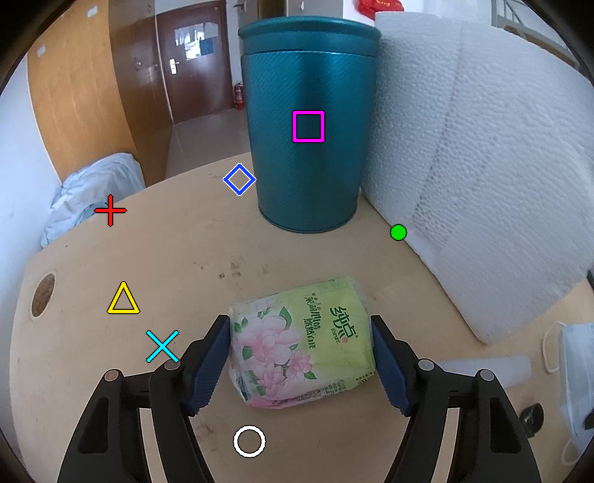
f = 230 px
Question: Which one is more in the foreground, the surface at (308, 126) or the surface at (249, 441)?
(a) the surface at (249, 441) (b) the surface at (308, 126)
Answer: (a)

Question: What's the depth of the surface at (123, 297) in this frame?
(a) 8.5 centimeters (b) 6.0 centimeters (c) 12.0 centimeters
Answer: (c)

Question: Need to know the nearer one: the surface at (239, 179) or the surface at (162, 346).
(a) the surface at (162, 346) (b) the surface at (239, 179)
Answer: (a)

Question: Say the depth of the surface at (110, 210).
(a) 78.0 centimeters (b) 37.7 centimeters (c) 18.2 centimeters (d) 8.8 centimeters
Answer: (c)

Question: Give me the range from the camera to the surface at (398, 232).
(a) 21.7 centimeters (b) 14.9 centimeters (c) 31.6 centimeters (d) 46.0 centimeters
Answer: (b)

